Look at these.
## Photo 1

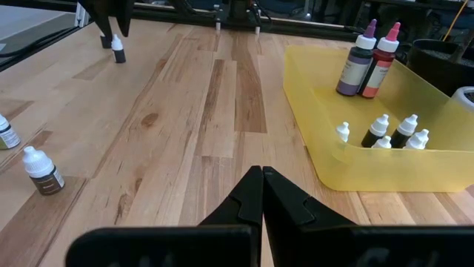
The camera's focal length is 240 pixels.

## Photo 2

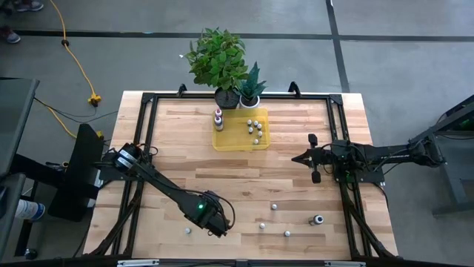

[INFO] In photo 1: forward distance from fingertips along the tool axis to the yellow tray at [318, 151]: 5.3in.
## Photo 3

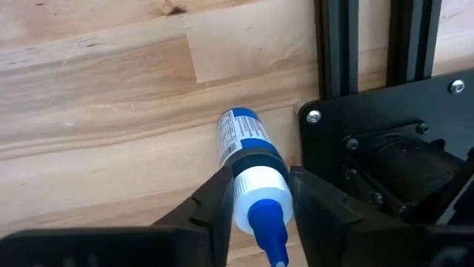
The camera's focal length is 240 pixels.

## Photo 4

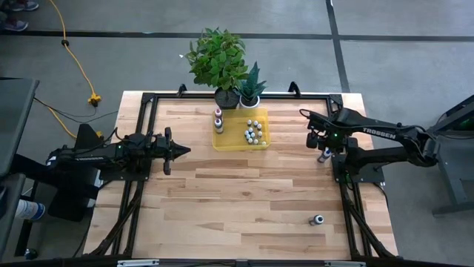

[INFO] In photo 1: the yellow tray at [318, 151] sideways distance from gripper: Right 3.0in.
